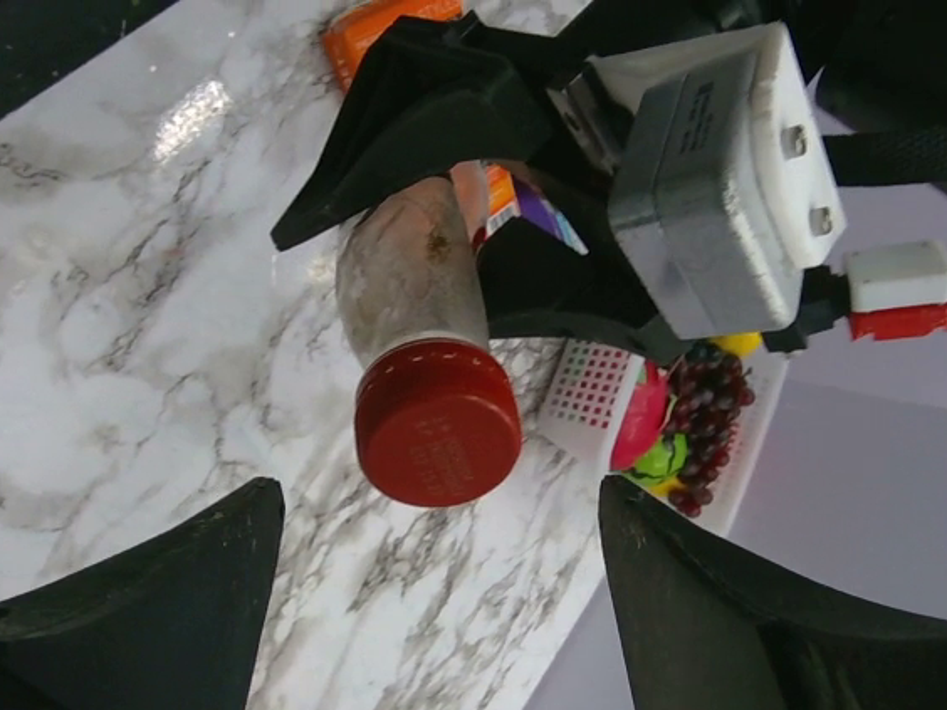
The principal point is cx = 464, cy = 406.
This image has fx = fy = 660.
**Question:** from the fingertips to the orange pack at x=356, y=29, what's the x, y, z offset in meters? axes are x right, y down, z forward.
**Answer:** (-0.057, -0.240, 0.233)

